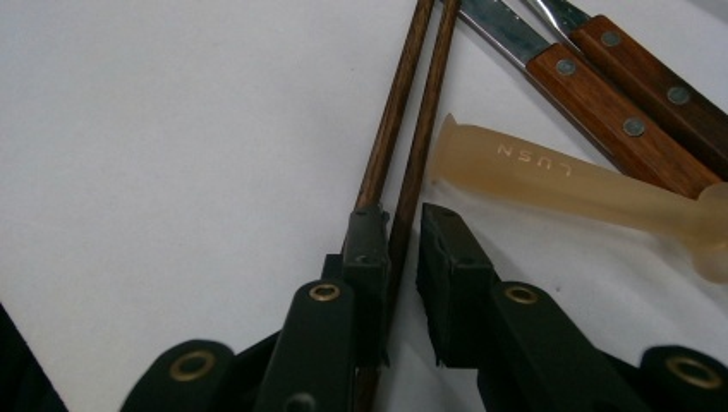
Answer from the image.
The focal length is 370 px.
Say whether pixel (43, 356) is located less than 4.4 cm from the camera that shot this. No.
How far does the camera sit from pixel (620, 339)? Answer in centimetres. Approx. 10.0 cm.
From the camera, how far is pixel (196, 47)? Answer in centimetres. Approx. 14.0 cm.
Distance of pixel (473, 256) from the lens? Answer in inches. Approx. 2.8 in.
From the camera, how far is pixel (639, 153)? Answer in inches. Approx. 4.2 in.
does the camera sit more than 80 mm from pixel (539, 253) Yes.
